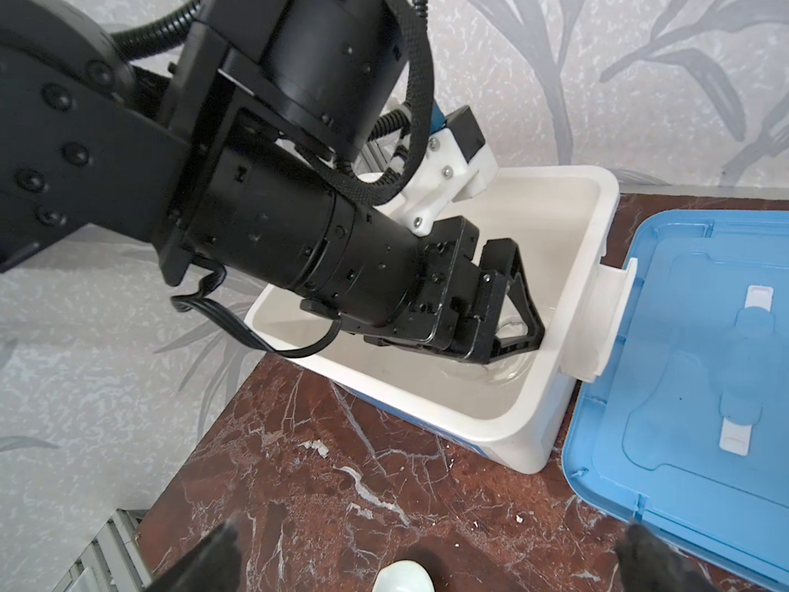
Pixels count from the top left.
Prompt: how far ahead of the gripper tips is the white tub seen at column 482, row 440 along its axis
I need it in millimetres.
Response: 116 millimetres.

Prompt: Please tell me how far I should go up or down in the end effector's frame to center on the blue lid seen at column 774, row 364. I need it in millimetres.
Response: Down 92 millimetres.

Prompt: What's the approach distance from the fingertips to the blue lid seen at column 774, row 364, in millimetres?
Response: 218 millimetres.

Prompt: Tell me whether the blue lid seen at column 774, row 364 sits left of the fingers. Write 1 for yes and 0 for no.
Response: 0

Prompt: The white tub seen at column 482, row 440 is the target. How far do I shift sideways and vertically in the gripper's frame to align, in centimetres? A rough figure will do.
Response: Right 4 centimetres, then down 8 centimetres.

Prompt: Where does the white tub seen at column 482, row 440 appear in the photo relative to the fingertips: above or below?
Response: Above.

